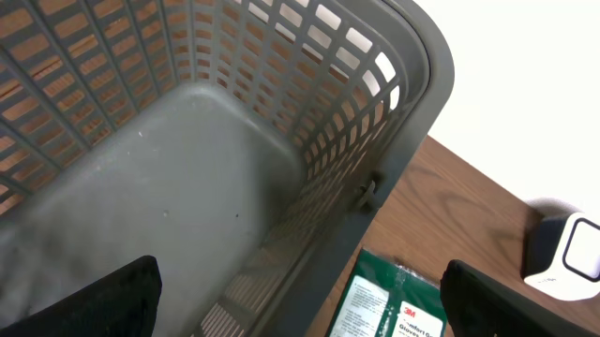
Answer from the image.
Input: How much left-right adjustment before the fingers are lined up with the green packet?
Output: right: 11.7 cm
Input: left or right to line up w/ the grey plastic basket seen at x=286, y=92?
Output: left
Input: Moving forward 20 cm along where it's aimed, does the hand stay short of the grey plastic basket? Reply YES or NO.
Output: YES
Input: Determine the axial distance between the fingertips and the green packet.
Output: 20.9 cm
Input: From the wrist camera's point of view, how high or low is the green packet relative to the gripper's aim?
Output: down: 26.9 cm
